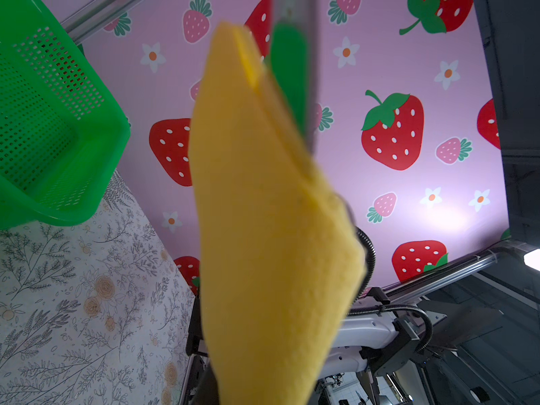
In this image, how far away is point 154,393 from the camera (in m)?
0.35

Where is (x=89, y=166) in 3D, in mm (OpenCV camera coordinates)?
(-294, -54, 339)

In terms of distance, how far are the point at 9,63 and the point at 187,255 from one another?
1.753ft

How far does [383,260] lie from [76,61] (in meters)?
0.92

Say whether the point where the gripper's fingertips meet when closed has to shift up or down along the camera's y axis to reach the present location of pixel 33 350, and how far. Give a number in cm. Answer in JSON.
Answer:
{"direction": "down", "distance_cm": 9.8}

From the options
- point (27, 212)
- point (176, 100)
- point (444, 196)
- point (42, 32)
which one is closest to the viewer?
point (27, 212)

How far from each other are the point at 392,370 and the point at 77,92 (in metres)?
0.77

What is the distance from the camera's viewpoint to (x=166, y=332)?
444 mm

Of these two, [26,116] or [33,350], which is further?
[26,116]

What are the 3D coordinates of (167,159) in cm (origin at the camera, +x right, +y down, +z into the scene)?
(-28.7, -11.1, 60.4)

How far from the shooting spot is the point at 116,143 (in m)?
0.40

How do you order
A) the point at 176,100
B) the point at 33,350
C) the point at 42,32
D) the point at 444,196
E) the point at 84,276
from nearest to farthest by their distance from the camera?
the point at 33,350 → the point at 84,276 → the point at 42,32 → the point at 176,100 → the point at 444,196

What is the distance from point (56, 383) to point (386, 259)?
2.663 feet

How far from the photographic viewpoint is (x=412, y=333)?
1.198 ft

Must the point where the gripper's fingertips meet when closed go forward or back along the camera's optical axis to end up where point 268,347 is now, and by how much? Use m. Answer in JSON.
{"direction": "back", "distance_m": 0.033}

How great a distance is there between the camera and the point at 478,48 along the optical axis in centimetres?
62.5

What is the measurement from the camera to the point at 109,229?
415 mm

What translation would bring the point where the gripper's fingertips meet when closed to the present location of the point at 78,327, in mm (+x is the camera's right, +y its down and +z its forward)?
(-250, 104, 182)

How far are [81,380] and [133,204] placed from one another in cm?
36.7

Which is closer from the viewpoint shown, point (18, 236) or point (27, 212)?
point (27, 212)

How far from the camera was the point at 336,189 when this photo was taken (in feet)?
2.23

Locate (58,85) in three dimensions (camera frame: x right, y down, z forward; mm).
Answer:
(-410, -212, 401)

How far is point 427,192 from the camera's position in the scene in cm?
71.1

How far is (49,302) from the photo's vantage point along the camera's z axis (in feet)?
0.83

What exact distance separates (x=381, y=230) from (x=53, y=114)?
2.808 feet

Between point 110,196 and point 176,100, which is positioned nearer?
point 110,196

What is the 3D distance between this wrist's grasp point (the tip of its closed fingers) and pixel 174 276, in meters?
0.56
